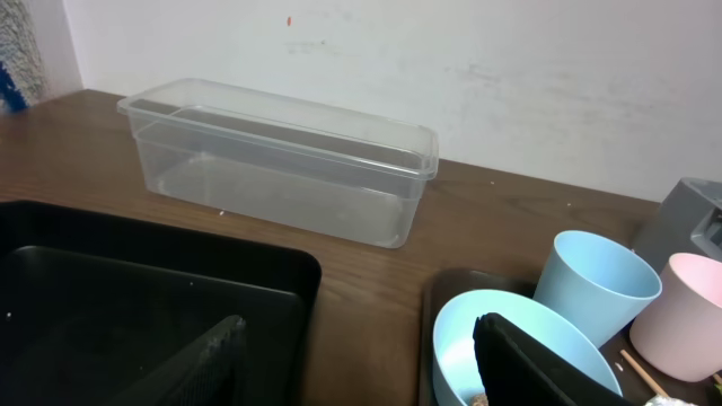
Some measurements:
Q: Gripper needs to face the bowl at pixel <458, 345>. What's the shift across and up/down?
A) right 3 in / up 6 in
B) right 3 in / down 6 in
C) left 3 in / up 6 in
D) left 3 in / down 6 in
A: B
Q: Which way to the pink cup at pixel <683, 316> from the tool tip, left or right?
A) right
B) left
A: A
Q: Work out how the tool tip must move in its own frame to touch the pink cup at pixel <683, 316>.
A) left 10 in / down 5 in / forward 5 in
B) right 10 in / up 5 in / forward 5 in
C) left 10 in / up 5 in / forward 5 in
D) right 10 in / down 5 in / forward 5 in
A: D
